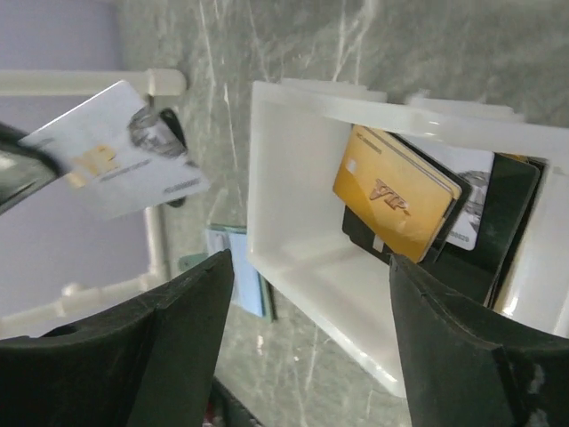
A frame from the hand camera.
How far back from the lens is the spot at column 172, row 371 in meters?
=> 0.094 m
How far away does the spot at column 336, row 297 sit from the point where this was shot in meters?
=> 0.220 m
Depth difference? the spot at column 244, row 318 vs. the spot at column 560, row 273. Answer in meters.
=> 0.370 m
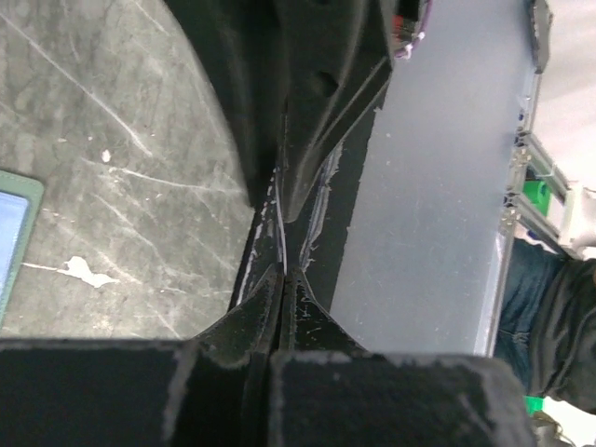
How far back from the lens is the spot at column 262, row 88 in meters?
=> 0.132 m
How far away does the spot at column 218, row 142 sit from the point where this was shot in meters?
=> 0.344 m
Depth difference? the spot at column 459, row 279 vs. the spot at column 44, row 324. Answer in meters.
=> 0.363 m
